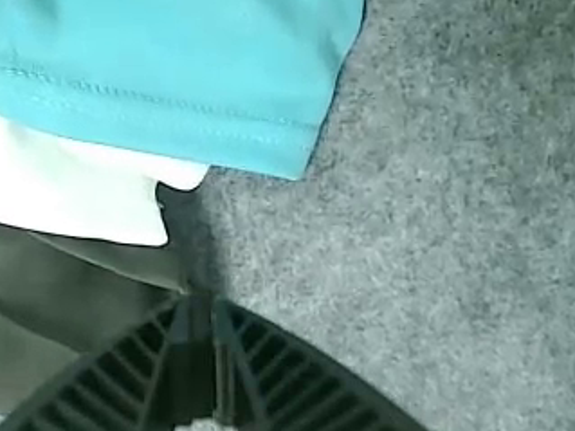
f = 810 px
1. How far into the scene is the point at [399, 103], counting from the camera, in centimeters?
25.2 cm
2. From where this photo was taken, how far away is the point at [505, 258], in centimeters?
25.3 cm
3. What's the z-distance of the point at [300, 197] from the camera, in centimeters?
25.8 cm
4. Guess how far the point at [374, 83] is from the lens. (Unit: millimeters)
253 mm
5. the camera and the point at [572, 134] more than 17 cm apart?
yep
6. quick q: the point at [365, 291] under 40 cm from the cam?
yep
